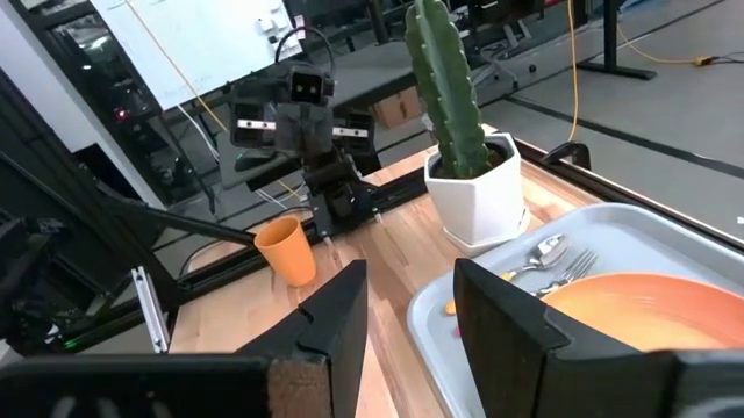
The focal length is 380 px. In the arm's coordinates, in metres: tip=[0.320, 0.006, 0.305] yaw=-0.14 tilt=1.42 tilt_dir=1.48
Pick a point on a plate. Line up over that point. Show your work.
Plate: pixel (651, 314)
Going straight down, the gripper lands: below the image
Error right in the image ~ 0.191 m
Error up in the image ~ 0.204 m
Image right, in the arm's axes = (cos(yaw), sin(yaw)) = (cos(-0.14), sin(-0.14)) = (0.990, -0.140)
Image up, in the arm's axes = (-sin(yaw), cos(yaw)) = (0.140, 0.990)
Move = error right * image right + error up * image up = 0.191 * (0.990, -0.140) + 0.204 * (0.140, 0.990) = (0.218, 0.175) m
Target = tip + move = (0.320, 0.006) + (0.218, 0.175) = (0.538, 0.181) m
Length of the move = sqrt(0.218**2 + 0.175**2) = 0.280 m
Lined up before moving (within 0.02 m)? 0.280 >= 0.02, so no
